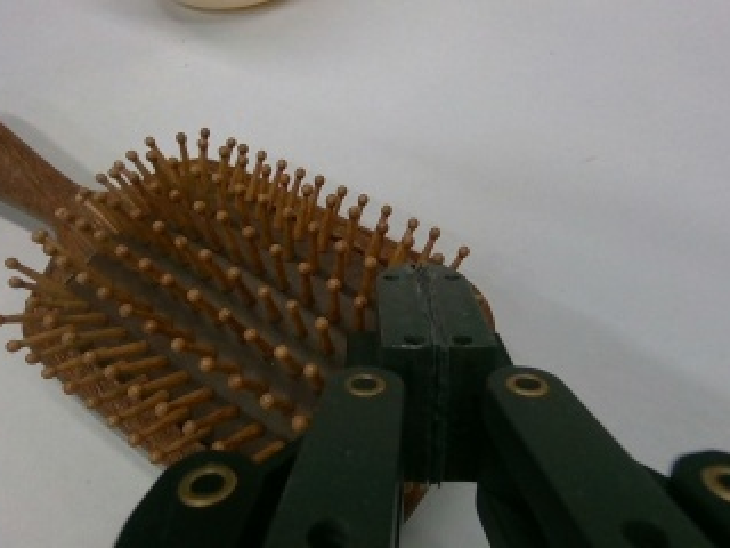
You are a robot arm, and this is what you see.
Question: Taking depth into account, what's the distance between the spot at column 436, row 405 and the spot at column 206, row 398? Reply in plain English.
Answer: Best guess: 58 mm.

Question: distance camera the spot at column 206, row 398
Reply in plain English.
Answer: That's 112 mm.

Question: Is the spot at column 473, row 464 nearer than 100 mm to the camera or not?
Answer: yes

Question: From this vantage point, how far off is the spot at column 512, row 371? Reply in plain English.
Answer: About 74 mm.

Question: Compute the depth of the spot at column 357, row 243 in camera coordinates. Reply in plain English.
Answer: Maybe 136 mm.

Question: closer one? the spot at column 270, row 62 / the spot at column 436, row 405
Reply in plain English.
Answer: Should be the spot at column 436, row 405.

Question: How far is the spot at column 357, row 243 located from the spot at column 512, row 371? Reply in plain English.
Answer: roughly 71 mm

